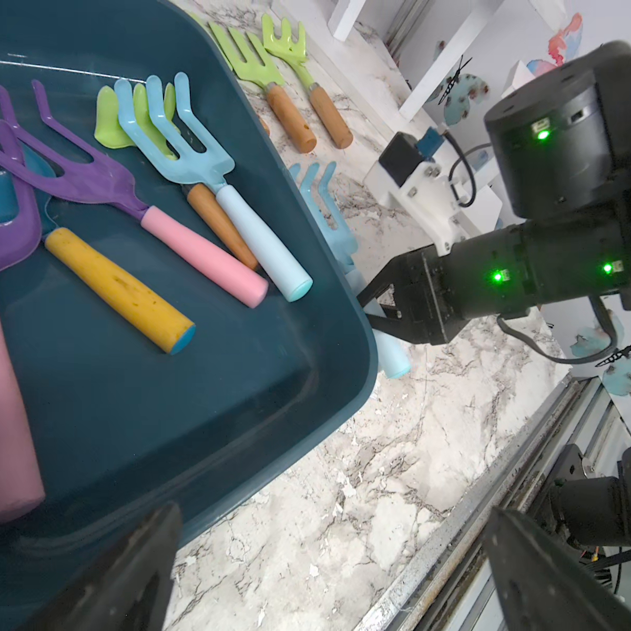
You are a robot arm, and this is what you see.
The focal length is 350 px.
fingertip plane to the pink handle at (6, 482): 5 cm
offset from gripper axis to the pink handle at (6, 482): 15 cm to the left, 5 cm down
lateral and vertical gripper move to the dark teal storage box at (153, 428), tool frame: 11 cm to the left, 7 cm down
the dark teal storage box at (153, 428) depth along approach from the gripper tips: 11 cm
